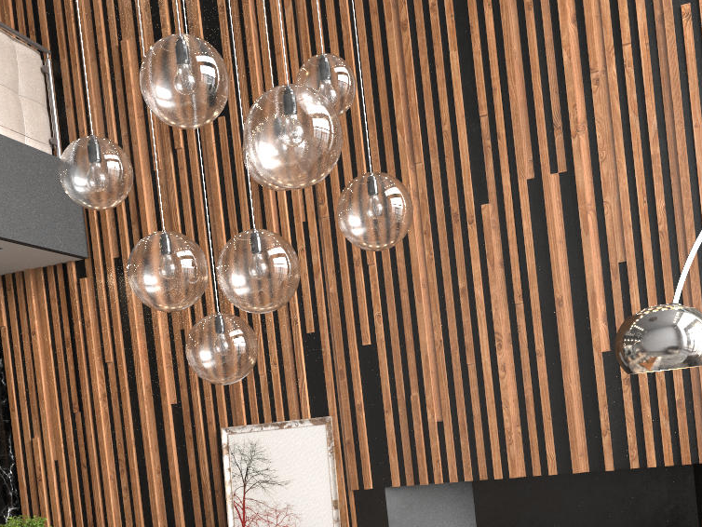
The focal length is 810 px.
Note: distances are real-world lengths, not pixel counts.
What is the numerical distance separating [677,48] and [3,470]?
4753mm

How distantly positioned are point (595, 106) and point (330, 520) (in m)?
2.68

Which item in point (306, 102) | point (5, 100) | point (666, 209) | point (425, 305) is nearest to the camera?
point (306, 102)

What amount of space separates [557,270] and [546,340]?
0.37m

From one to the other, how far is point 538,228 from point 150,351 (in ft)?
8.19

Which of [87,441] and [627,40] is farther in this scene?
[87,441]

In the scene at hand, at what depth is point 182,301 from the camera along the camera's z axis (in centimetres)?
241

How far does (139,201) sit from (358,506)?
2359 mm

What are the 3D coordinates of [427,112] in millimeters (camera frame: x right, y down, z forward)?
(429, -824, 4821)

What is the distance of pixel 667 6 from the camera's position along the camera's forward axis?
4486mm

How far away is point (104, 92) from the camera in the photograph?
18.0 feet

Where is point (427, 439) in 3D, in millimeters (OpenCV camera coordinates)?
(441, 996, 4567)

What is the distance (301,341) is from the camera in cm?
487

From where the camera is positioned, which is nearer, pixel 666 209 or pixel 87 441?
pixel 666 209

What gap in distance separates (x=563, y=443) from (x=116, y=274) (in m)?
2.98

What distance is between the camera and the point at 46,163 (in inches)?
204

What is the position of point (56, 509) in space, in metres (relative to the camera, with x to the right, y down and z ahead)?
(-1.97, 1.62, 5.23)

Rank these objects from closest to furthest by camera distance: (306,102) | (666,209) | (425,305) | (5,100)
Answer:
1. (306,102)
2. (666,209)
3. (425,305)
4. (5,100)

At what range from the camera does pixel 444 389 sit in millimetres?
4561

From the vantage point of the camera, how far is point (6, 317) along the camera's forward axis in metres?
5.56

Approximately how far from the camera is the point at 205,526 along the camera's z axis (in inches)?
194

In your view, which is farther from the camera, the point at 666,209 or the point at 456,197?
the point at 456,197

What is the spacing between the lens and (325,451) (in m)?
4.68
